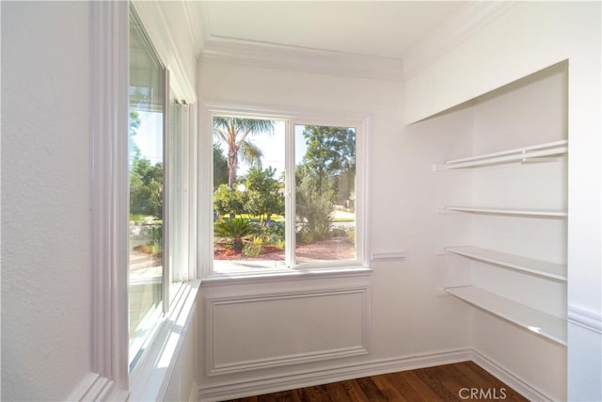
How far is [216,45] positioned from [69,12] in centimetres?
162

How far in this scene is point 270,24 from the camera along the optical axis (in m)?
1.74

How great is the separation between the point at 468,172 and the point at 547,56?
129 cm

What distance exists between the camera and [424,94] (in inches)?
81.6

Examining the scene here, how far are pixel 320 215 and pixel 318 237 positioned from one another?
0.62 ft

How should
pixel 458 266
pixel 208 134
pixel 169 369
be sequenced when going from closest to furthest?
pixel 169 369 < pixel 208 134 < pixel 458 266

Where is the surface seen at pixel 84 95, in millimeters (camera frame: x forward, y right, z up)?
(526, -428, 208)

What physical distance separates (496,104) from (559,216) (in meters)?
1.19

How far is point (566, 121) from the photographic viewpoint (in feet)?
5.81

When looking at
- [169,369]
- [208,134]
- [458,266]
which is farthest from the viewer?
[458,266]

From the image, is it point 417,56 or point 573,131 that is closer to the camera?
point 573,131

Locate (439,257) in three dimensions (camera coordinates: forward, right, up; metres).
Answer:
(2.37, 1.23, -0.50)

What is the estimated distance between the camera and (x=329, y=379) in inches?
82.9

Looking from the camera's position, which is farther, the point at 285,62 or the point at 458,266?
the point at 458,266

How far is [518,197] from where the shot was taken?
80.9 inches

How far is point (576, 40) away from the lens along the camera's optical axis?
116 centimetres

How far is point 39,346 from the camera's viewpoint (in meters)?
0.41

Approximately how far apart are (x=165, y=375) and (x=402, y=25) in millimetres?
2276

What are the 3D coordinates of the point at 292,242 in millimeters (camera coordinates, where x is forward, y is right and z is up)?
(2162, -72, -336)

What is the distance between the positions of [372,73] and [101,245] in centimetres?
224

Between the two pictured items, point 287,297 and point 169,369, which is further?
point 287,297

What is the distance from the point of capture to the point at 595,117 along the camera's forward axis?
42.7 inches

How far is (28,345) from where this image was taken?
0.38 meters
